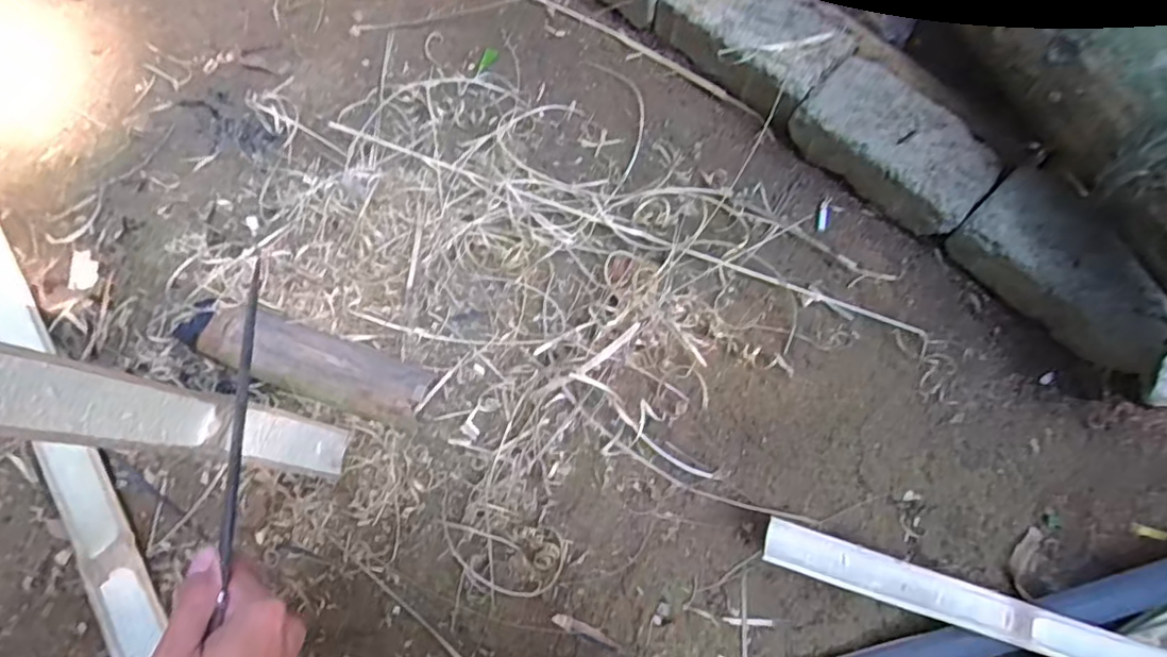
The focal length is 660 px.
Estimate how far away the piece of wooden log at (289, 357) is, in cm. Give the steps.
Opposite edges: (190, 318), (421, 403)
Real size ≈ 23.8 cm
Size in the image = sqrt((421 - 190)^2 + (403 - 318)^2) = 246 px
Depth = focal length * real size / size in the image = 660 * 23.8 / 246 = 63.9 cm
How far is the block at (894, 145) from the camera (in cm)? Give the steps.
Opposite edges: (811, 91), (974, 204)
Real size ≈ 21.7 cm
Size in the image = sqrt((974 - 811)^2 + (204 - 91)^2) = 198 px
Depth = focal length * real size / size in the image = 660 * 21.7 / 198 = 72.3 cm
